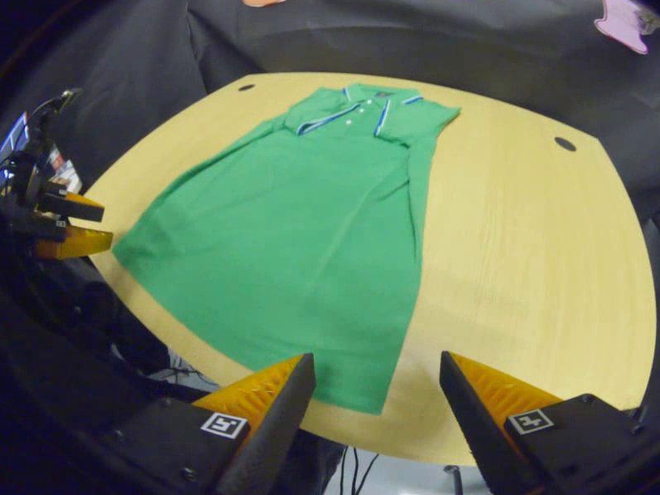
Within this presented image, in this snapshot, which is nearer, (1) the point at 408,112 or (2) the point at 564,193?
(2) the point at 564,193

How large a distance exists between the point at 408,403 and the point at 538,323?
142 mm

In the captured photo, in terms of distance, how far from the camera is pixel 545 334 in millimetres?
171

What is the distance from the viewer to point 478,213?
26.7 centimetres

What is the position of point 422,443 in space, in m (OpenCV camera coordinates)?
(0.062, 0.172, 0.142)

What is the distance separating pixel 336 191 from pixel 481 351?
0.819ft

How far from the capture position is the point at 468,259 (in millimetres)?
234

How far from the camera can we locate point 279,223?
0.965 ft

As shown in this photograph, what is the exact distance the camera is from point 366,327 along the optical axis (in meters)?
0.211

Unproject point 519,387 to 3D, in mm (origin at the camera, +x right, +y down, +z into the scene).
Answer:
(81, 73, 82)

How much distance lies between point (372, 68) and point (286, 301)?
2.331 feet

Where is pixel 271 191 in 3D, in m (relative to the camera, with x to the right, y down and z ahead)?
(-0.077, -0.080, 0.329)

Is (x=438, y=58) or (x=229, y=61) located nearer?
(x=438, y=58)

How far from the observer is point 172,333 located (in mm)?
228

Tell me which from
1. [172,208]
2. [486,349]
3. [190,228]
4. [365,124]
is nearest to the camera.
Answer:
[486,349]

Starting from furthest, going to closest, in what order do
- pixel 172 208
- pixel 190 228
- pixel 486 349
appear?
1. pixel 172 208
2. pixel 190 228
3. pixel 486 349

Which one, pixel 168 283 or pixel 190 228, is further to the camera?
pixel 190 228

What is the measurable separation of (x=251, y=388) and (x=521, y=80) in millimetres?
766

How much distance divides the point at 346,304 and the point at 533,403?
17.4 centimetres

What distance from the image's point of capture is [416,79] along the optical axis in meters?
0.546

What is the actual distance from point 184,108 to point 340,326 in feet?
3.213

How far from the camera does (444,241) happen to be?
25.2 centimetres

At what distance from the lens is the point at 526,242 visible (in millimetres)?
232
